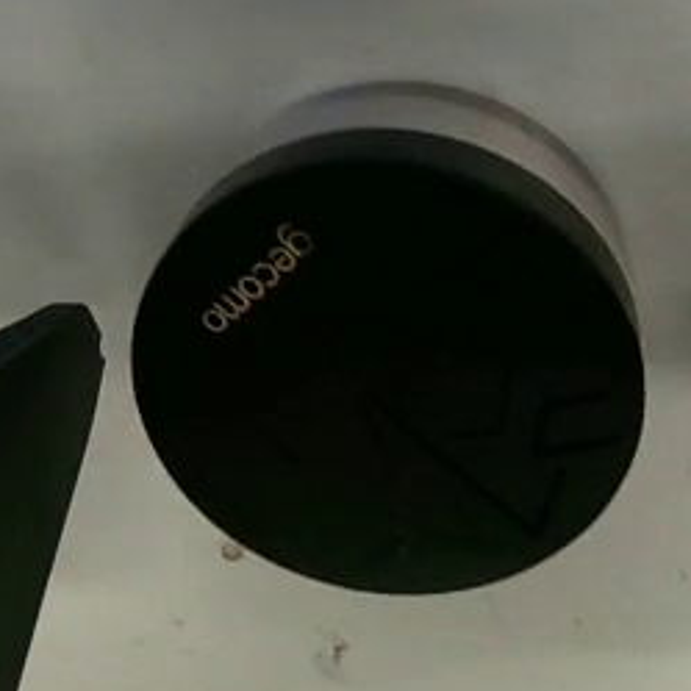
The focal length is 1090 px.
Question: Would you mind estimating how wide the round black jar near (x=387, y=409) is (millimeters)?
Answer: 61 millimeters.

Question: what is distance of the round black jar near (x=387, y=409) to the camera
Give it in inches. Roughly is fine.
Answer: 5 inches.

